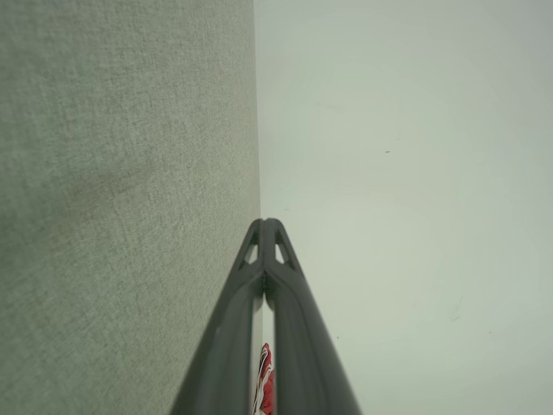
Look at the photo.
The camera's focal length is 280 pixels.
Q: Estimate the camera's range to point <340, 43>. Use mm. Roughly is fine.
A: 407
Q: How much distance separates the camera from point <360, 70> (mm)? Roughly is fine.
A: 408
Q: Which of these is closer to the viewer: point <503, 122> or point <523, 260>?
A: point <503, 122>
